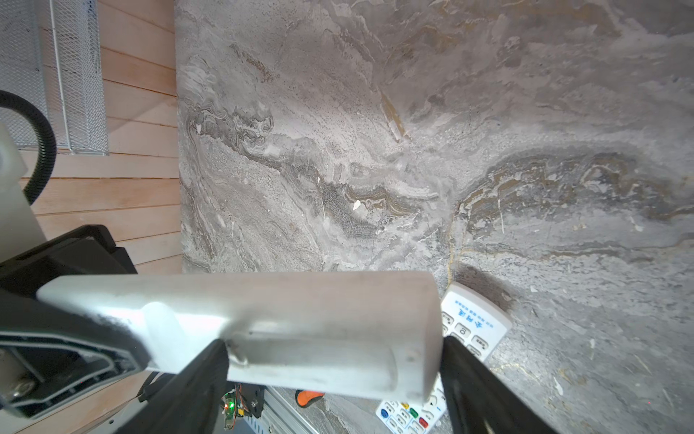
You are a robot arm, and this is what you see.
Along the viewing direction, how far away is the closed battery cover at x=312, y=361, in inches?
The depth of the closed battery cover at x=312, y=361 is 3.3 in.

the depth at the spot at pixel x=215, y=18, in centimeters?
The distance between the lens and the spot at pixel x=215, y=18 is 40.6 cm.

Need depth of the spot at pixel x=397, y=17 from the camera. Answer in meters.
The spot at pixel x=397, y=17 sits 0.228 m from the camera.

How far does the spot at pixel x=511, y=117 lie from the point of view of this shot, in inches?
Along the camera's viewing axis, the spot at pixel x=511, y=117 is 7.3 in out.

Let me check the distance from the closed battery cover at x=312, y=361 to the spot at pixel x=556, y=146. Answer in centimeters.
The 3D distance between the closed battery cover at x=312, y=361 and the spot at pixel x=556, y=146 comes to 21.1 cm.

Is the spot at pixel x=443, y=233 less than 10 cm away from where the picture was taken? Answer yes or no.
No.

